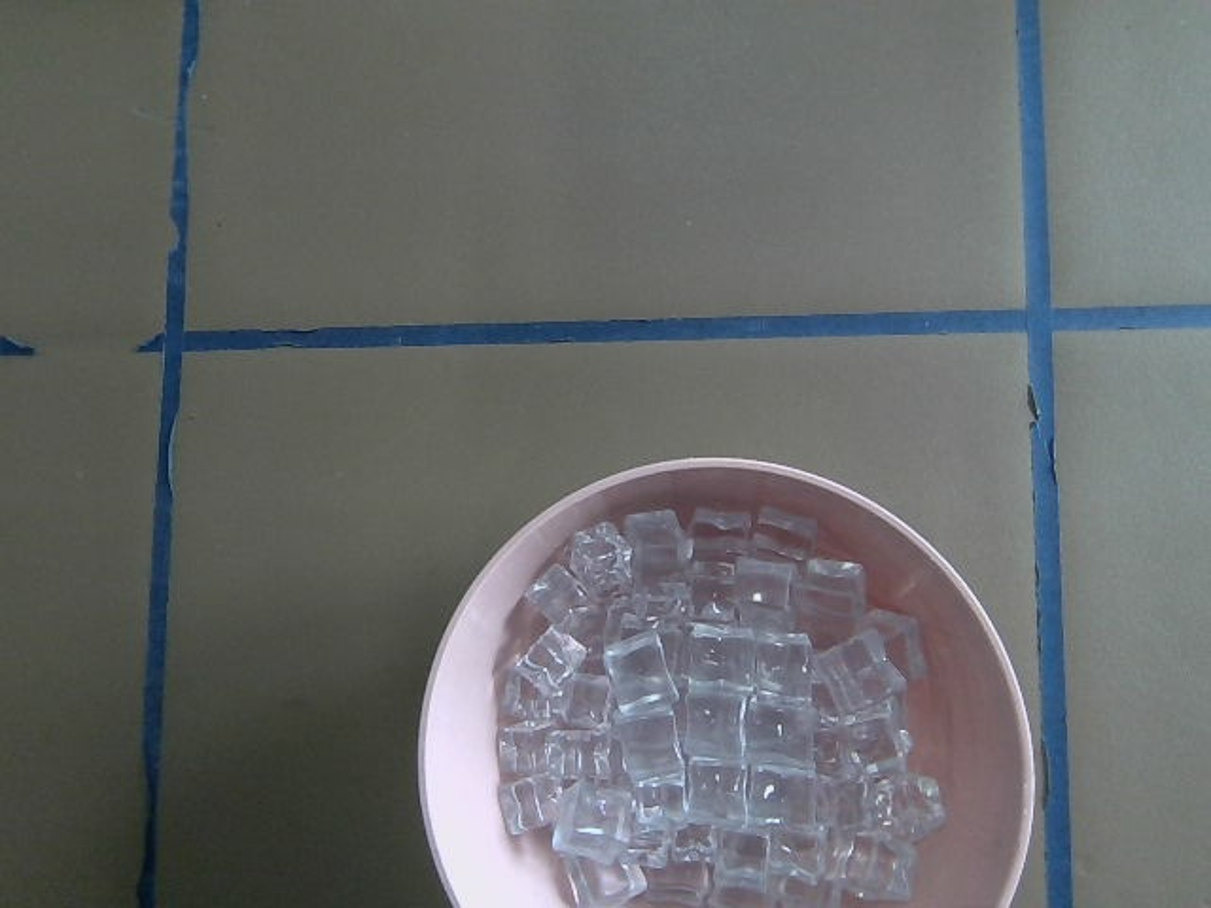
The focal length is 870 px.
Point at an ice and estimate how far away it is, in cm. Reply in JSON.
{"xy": [636, 666], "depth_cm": 33.7}
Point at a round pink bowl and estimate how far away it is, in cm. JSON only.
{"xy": [965, 710], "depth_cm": 31.5}
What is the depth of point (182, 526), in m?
0.422
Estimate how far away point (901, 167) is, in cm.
39.5
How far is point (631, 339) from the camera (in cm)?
40.4
